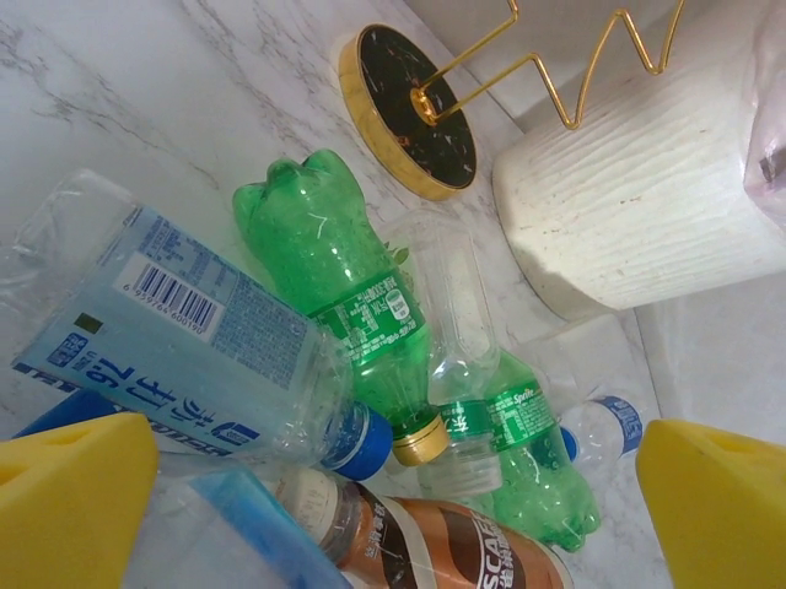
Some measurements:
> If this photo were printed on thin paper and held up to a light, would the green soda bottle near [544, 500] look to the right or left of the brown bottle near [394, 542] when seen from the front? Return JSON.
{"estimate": "right"}
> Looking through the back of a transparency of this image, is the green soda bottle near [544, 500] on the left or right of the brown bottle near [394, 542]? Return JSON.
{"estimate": "left"}
